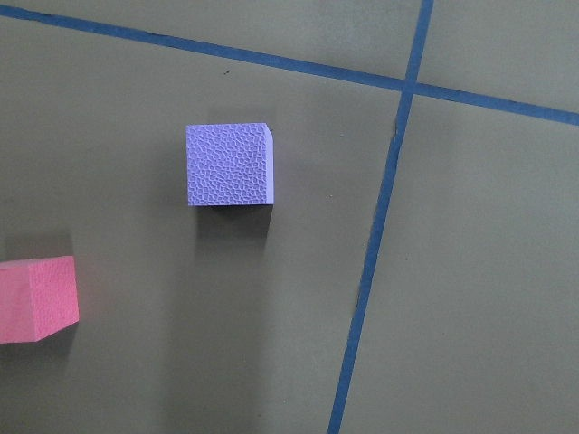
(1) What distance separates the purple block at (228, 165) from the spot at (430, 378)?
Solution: 0.250 metres
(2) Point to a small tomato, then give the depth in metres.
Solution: small tomato not found
